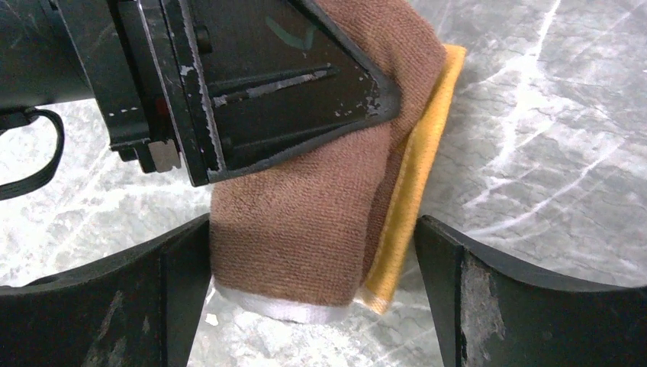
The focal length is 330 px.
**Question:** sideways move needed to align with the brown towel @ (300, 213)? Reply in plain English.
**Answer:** Approximately 0.4 cm left.

